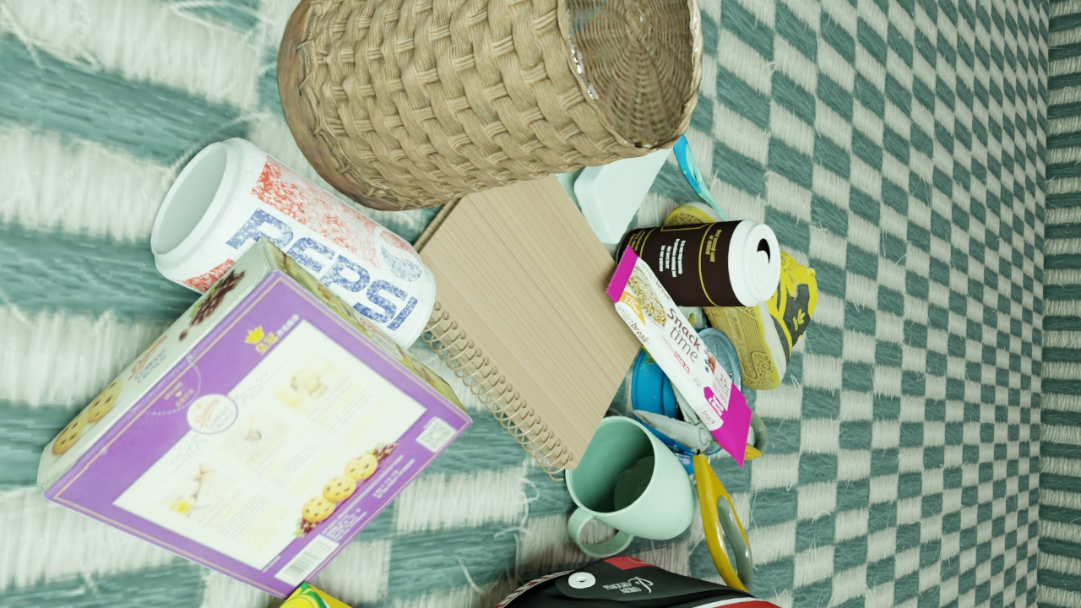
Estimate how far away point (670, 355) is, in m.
0.630
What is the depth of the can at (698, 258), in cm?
66.4
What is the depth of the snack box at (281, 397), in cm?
38.9
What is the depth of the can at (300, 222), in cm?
42.0
